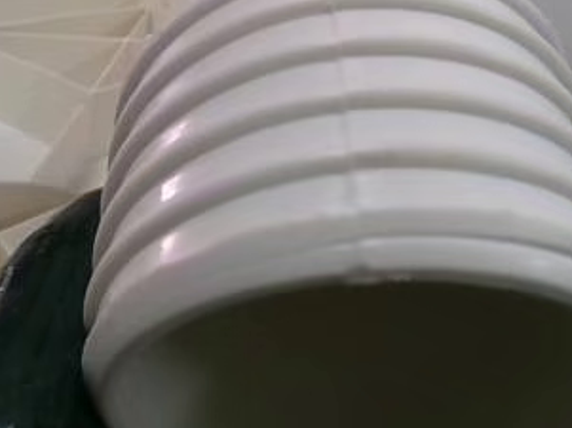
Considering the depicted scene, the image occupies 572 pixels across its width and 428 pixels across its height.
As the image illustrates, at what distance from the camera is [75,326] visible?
6.3 centimetres

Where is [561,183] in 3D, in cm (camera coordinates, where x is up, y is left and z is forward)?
(0.2, -2.0, 5.6)

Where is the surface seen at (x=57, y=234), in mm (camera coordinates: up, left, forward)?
(-2, 21, 71)

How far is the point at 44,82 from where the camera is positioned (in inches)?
13.08

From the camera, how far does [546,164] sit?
5.6 centimetres

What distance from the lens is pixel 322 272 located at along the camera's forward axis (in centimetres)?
5.1

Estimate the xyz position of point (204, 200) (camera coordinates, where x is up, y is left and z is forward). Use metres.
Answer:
(0.001, 0.006, 0.054)

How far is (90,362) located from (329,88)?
0.027 m

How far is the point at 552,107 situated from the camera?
6.1 cm

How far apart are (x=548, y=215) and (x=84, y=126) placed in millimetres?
274

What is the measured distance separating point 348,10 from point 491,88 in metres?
0.012

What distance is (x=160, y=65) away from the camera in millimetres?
62

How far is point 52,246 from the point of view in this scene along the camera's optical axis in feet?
0.229

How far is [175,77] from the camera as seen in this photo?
0.061 m

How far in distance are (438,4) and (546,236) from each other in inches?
0.76

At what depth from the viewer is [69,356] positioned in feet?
0.201
